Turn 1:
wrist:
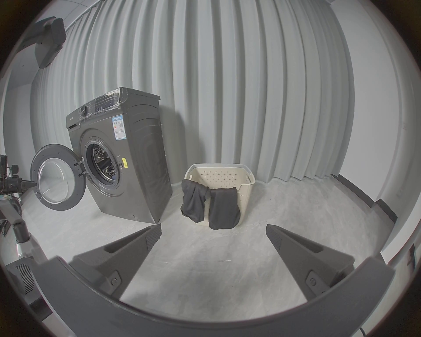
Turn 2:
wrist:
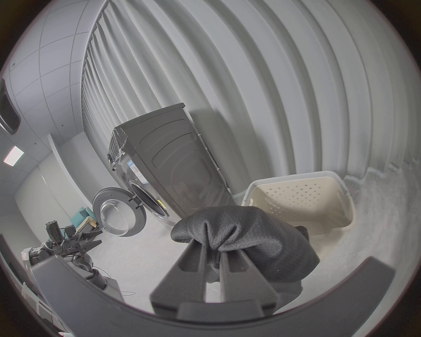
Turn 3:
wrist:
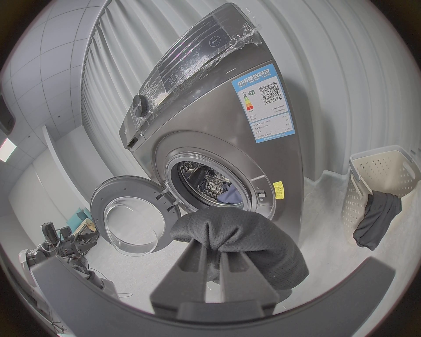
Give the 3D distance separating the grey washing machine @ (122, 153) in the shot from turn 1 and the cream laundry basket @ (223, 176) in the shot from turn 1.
Estimated: 63.8 cm.
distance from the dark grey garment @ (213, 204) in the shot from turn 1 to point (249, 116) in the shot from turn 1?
It comes to 79.3 cm.
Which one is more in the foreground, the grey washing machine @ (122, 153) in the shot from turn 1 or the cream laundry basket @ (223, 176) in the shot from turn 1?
I'd say the grey washing machine.
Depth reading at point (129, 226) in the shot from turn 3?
42.9 cm, roughly.
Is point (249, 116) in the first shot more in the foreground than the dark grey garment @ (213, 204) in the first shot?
No
